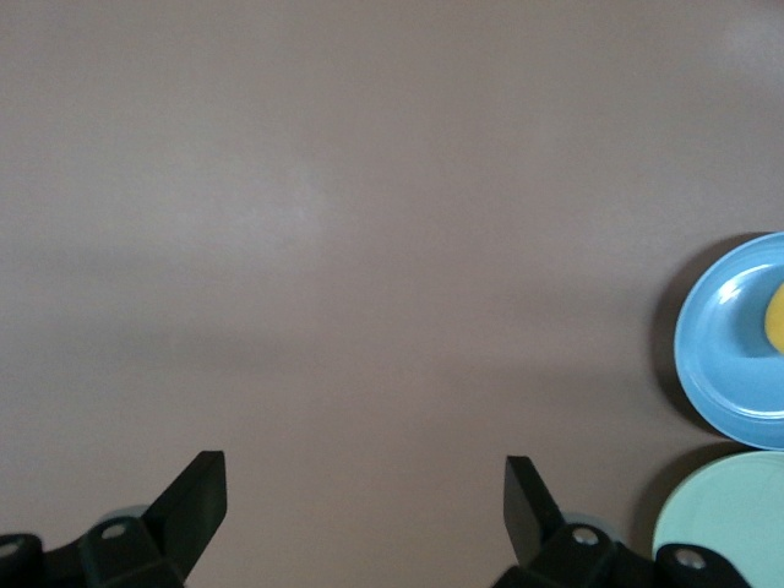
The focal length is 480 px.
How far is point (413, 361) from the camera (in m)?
0.471
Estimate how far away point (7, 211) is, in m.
0.492
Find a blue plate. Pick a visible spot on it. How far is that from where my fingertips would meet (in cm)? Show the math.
Where the fingertips would meet: pixel (366, 478), depth ~ 16.4 cm
Blue plate: pixel (730, 368), depth ~ 43.0 cm
Forward = object depth - fingertip depth = 43.0 - 16.4 = 26.6 cm
Right of the fingertips ~ 31.7 cm
Down from the fingertips ~ 0.1 cm
Total distance = sqrt(forward**2 + right**2 + down**2) = sqrt(26.6**2 + 31.7**2 + 0.1**2) = 41.4 cm
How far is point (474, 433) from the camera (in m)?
0.473
